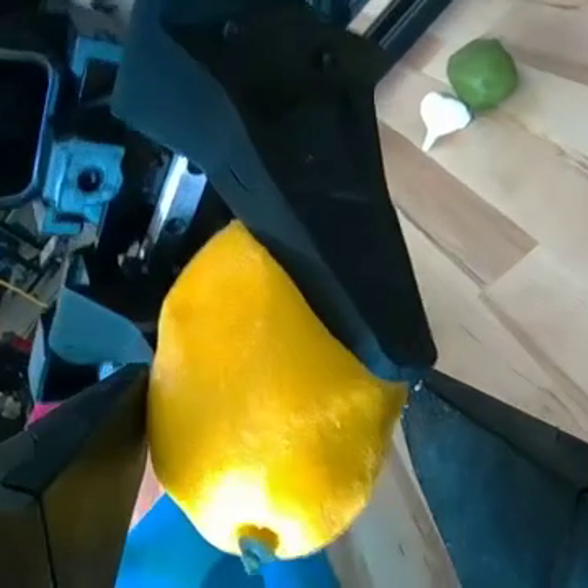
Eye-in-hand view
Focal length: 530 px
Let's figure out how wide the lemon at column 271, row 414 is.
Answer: 4.4 centimeters
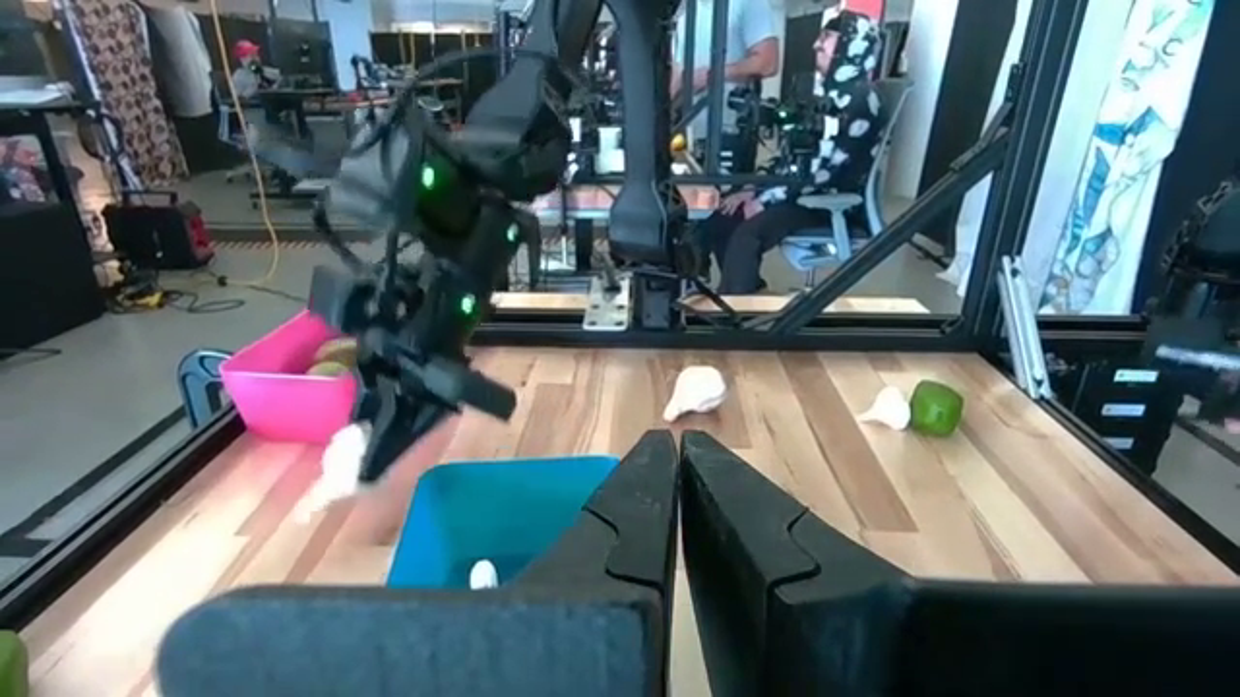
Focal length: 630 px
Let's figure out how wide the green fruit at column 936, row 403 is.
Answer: 4.1 centimeters
